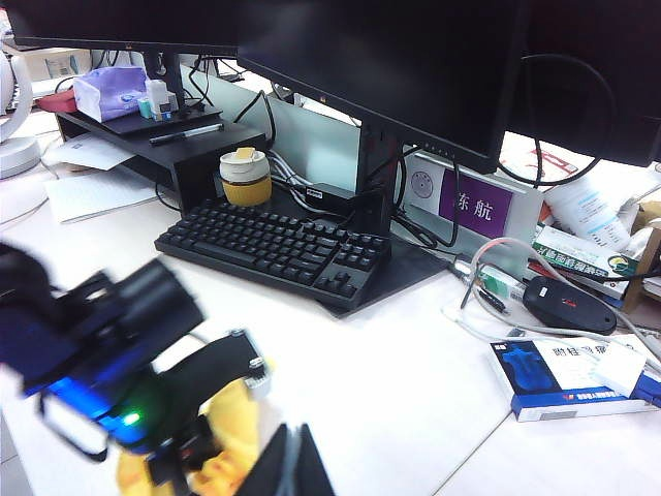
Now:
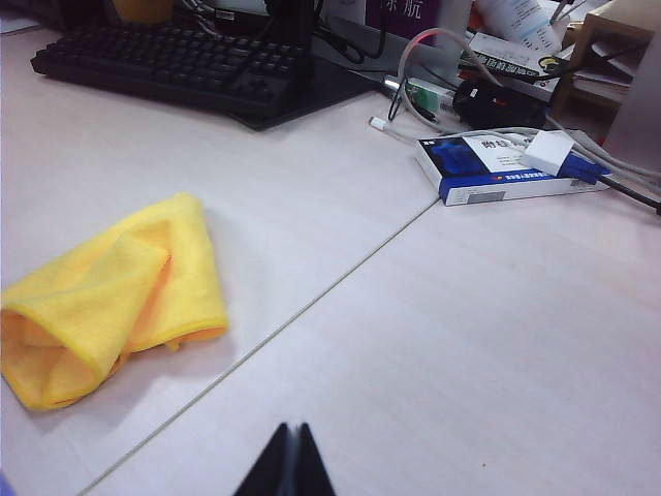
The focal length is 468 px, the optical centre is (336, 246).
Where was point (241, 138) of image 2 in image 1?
[325, 328]
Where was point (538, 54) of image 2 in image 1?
[607, 251]
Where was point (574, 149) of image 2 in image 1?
[647, 366]
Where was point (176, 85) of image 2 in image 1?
[272, 274]
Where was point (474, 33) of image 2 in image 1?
[543, 227]
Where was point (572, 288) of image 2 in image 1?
out of view
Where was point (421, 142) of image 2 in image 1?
[493, 345]
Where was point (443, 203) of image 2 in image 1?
[515, 418]
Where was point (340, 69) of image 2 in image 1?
[415, 248]
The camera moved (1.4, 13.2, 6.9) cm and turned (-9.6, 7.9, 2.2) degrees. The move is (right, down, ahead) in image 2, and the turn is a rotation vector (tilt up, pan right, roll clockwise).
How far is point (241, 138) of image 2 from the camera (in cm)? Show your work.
In image 1: (325, 328)
Lens distortion: small
Without the rotation = (325, 328) rotated by (9.6, -7.9, -2.2) degrees = (262, 251)
Parallax in y = 251 - 138 = 113 px
Pixels from centre = 251 - 246 = 5 px
Depth = (focal length × move down - pixels from centre × move ahead) / parallax = (468 × 13.2 - 5 × 6.9) / 113 = (6177.6 - 34.5) / 113 = 6143.1 / 113 = 54.4 cm
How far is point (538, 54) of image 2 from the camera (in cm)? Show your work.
In image 1: (607, 251)
Lens distortion: small
Without the rotation = (607, 251) rotated by (9.6, -7.9, -2.2) degrees = (528, 165)
Parallax in y = 165 - 54 = 111 px
Pixels from centre = 165 - 246 = -81 px
Depth = (focal length × move down - pixels from centre × move ahead) / parallax = (468 × 13.2 - (-81) × 6.9) / 111 = (6177.6 - (-558.9)) / 111 = 6736.5 / 111 = 60.7 cm
